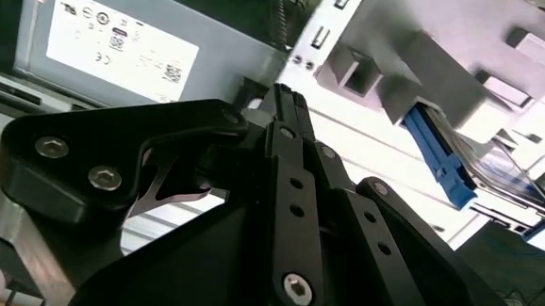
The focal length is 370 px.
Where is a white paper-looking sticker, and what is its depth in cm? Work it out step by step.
Location: (96, 39)
Edge pixels: (52, 20), (187, 78)
Span in pixels = √((187 − 52)² + (78 − 20)²) = 147 px
Physical span ≈ 7.8 cm
Depth = focal length × physical span ÷ span in pixels = 370 × 7.8 ÷ 147 = 19.6 cm
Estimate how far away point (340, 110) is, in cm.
40.0
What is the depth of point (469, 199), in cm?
24.5
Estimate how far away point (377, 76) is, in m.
0.33
